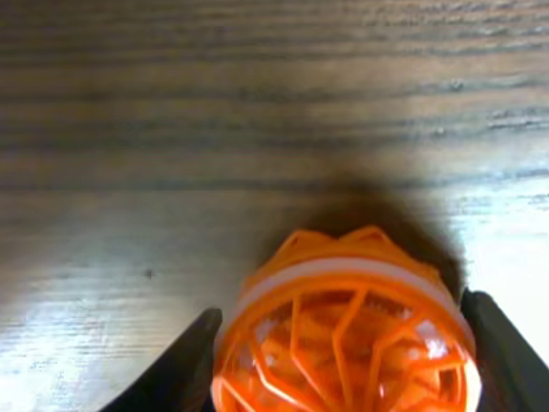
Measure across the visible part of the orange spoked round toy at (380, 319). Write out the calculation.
Real size ≈ 4.4 cm
Edges: (234, 319), (463, 319)
Size in the image = 463 − 234 = 229 px
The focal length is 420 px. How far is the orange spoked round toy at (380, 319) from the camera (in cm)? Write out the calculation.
Distance = focal length × real size / size in the image = 420 × 4.4 / 229 = 8.1 cm
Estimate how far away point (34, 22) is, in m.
0.09
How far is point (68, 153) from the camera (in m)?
0.10
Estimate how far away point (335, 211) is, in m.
0.10
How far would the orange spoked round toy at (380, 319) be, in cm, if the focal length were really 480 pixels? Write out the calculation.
Distance = focal length × real size / size in the image = 480 × 4.4 / 229 = 9.2 cm
